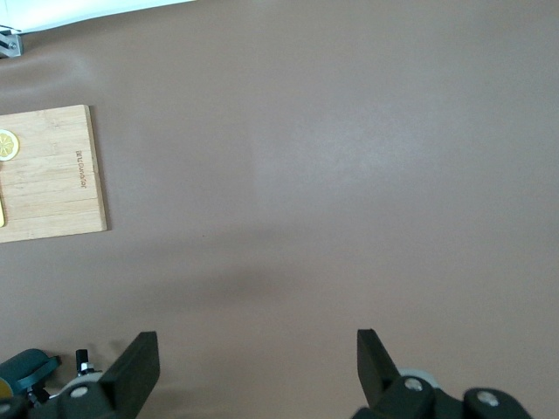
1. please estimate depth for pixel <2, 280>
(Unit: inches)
26.3in from the camera.
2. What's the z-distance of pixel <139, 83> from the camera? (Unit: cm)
Around 62.2cm.
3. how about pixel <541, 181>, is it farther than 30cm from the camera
yep
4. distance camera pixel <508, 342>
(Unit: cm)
Somewhere near 61.8cm.
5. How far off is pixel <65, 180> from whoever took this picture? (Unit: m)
0.630m.
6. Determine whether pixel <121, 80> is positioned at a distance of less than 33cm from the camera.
nope
